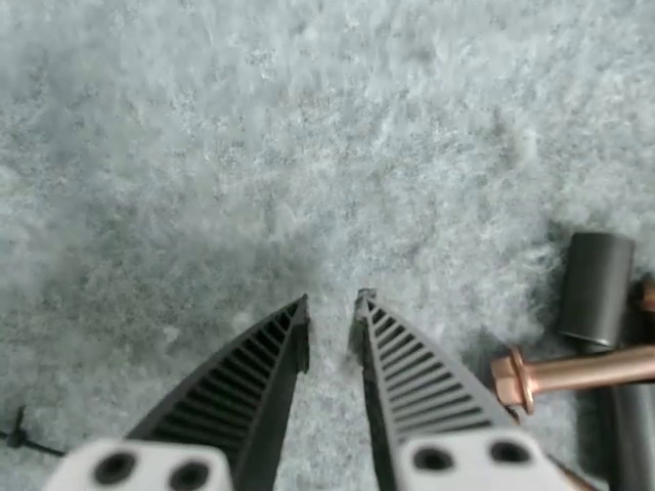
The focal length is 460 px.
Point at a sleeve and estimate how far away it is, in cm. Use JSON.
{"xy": [598, 288], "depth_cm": 13.6}
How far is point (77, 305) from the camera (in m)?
0.156
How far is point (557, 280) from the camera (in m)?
0.149
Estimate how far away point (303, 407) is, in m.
0.147
